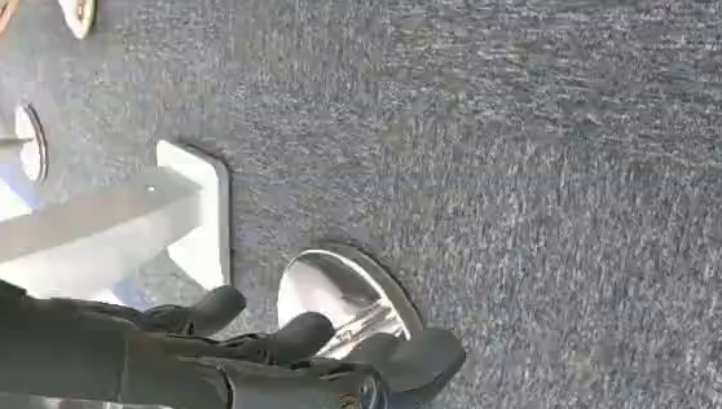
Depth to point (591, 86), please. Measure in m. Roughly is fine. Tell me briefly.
Depth: 0.62 m.
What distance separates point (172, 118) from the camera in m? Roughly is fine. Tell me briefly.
I'd estimate 1.25 m.
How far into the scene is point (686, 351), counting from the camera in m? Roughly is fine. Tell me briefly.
It's 0.61 m away.
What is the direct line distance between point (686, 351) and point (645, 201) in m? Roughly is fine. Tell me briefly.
I get 0.16 m.
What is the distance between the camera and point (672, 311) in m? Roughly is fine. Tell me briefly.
I'd say 0.61 m.
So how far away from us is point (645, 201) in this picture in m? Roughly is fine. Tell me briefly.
0.61 m.
